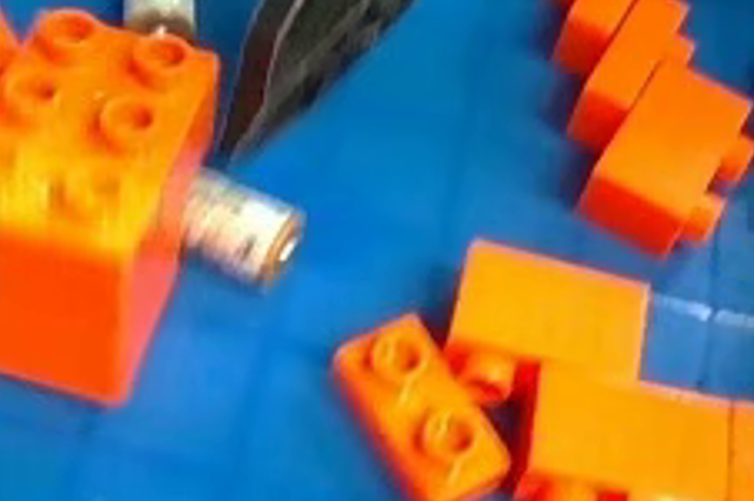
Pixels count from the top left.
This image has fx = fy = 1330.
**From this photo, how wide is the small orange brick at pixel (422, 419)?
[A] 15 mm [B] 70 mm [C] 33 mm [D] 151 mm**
A

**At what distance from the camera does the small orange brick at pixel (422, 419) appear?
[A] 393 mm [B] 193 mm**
B

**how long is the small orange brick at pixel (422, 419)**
28 mm

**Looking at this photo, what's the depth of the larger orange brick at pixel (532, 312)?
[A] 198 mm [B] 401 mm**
A

